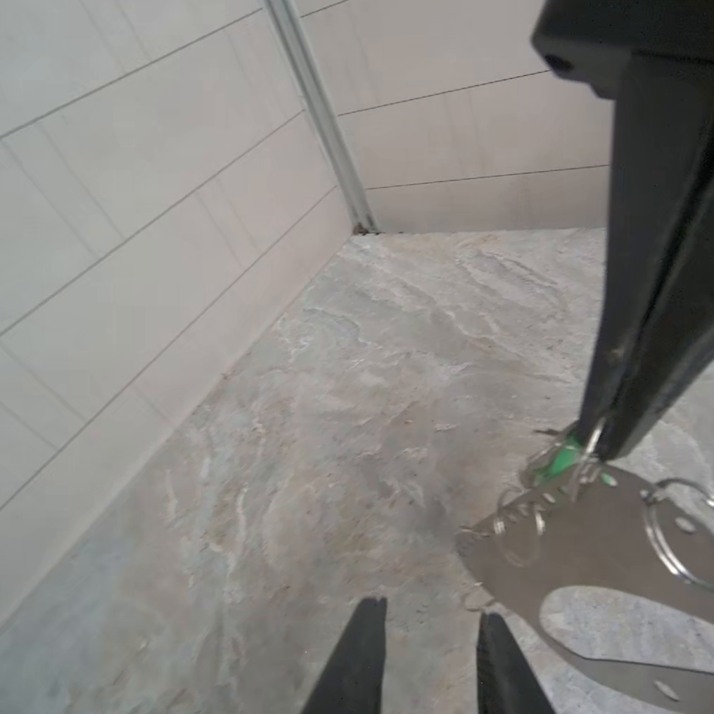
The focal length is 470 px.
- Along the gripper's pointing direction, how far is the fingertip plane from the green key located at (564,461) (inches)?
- 1.3 inches
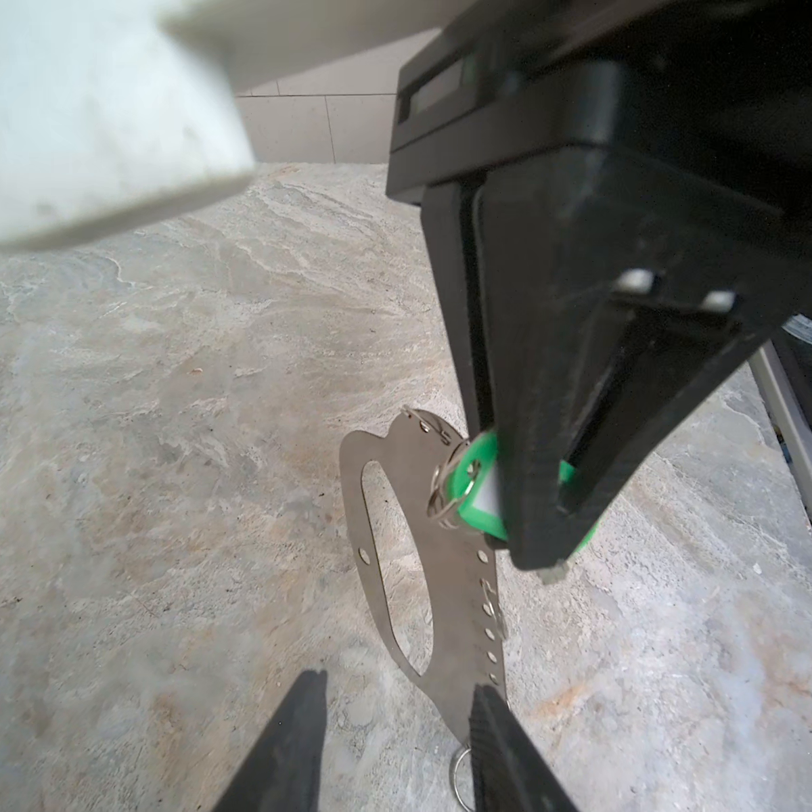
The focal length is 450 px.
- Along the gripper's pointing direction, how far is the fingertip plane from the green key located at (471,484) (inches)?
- 0.8 inches
